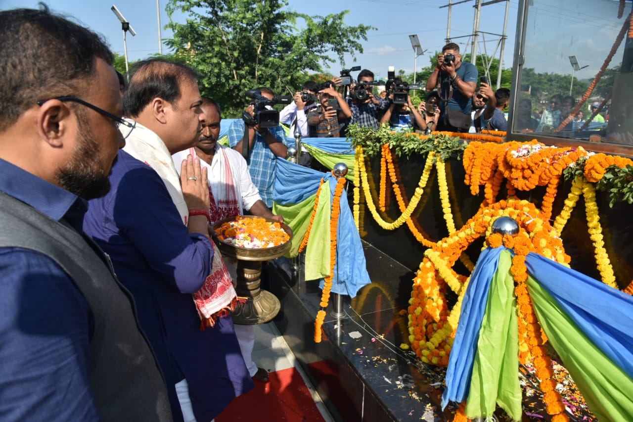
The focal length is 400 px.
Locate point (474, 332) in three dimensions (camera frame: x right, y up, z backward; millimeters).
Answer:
(622, -478, -1571)

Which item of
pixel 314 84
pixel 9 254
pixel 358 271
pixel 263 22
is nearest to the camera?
pixel 9 254

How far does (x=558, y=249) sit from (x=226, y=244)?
1729mm

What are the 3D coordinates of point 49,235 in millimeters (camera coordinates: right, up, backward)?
(-475, -43, -707)

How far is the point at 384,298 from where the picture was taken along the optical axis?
11.2ft

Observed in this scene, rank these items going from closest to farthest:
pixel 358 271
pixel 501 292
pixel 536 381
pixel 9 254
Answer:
pixel 9 254
pixel 501 292
pixel 536 381
pixel 358 271

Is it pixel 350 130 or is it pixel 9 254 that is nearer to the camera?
pixel 9 254

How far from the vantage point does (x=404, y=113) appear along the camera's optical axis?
219 inches

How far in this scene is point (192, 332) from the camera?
1.80 meters

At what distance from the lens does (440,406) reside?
6.89 feet

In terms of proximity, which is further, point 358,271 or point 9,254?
point 358,271

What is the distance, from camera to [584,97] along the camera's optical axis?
3.44m

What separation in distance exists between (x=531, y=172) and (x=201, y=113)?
2035 mm

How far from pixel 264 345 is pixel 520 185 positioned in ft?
8.20

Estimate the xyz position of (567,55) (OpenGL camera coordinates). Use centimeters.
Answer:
(216, 134, -343)

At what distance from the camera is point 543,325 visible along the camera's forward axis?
56.2 inches

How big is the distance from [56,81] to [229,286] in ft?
4.15

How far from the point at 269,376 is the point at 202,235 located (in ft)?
6.47

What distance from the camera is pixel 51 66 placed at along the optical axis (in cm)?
77

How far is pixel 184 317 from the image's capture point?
176cm

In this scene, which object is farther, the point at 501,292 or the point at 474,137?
the point at 474,137

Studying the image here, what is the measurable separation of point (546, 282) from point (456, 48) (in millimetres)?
3933

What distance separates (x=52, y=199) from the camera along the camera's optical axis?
30.0 inches
